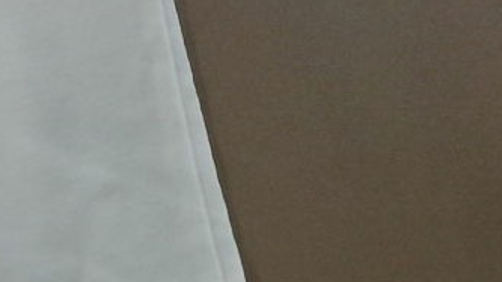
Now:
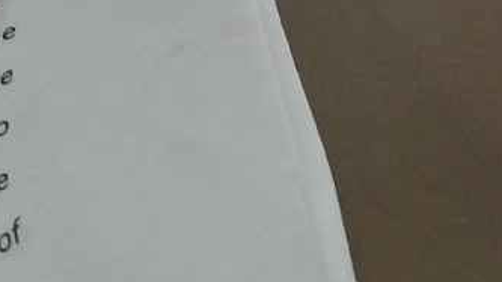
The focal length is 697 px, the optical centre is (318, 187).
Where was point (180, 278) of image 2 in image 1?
out of view
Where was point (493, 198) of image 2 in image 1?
out of view
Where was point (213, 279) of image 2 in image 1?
out of view
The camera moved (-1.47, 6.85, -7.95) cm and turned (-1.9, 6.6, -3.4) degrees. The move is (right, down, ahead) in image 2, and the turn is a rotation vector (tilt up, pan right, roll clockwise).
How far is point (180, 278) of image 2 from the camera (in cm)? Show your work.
In image 1: out of view, so can't triangulate
Depth by eye ≈ 22.6 cm
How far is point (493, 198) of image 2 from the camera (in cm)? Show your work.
In image 1: out of view, so can't triangulate
Depth by eye ≈ 29.5 cm
